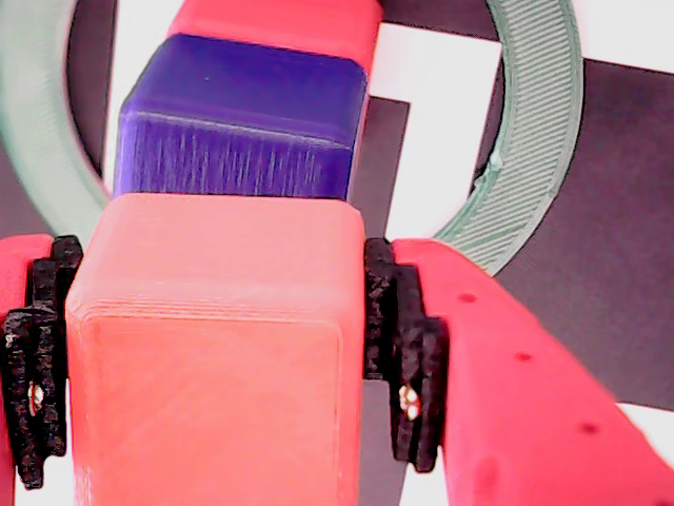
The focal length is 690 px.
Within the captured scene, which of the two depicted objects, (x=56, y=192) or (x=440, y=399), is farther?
(x=56, y=192)

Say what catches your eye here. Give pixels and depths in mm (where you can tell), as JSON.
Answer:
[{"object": "blue cube", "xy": [246, 128]}, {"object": "orange cube", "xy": [217, 348], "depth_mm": 101}, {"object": "green circle", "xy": [531, 138], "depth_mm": 197}, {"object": "red cube", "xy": [279, 24]}]

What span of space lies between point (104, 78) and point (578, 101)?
141 mm

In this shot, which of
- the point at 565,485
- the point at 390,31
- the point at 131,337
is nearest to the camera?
the point at 565,485

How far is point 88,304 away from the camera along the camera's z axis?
9.8 cm

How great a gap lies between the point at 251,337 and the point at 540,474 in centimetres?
4.6

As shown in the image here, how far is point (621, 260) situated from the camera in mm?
207

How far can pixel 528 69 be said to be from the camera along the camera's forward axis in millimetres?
191

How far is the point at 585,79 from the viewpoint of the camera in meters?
0.190

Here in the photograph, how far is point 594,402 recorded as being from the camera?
0.281 ft

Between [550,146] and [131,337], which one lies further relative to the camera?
[550,146]

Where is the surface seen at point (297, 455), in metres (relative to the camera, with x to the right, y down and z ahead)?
(-0.010, 0.033, 0.108)

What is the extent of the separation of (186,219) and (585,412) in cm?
7.0

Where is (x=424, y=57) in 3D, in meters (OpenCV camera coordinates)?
(0.018, -0.053, 0.195)

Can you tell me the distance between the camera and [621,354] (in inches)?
8.57

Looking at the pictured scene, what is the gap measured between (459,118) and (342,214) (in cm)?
8.8

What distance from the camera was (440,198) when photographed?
207 millimetres

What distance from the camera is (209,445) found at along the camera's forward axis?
10.5 centimetres
